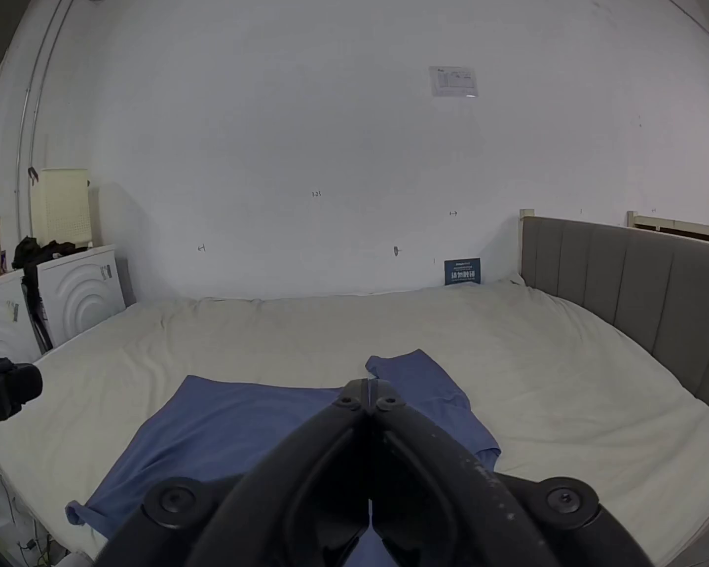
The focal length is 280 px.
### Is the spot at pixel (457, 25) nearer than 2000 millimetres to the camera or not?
Yes

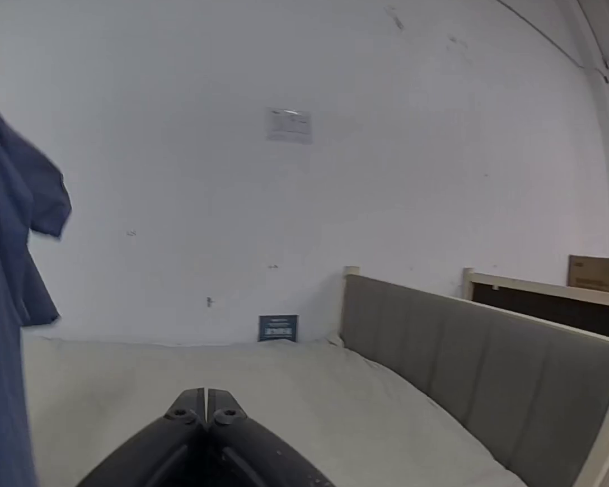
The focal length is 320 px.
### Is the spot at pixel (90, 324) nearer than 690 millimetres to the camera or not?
No

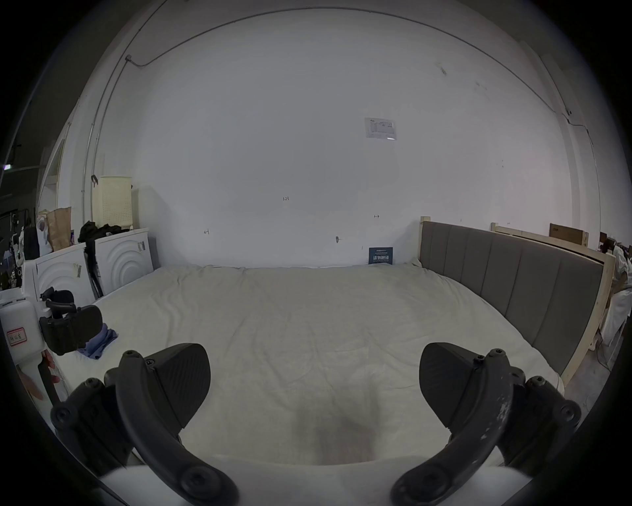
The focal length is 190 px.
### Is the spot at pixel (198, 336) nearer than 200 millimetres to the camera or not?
No

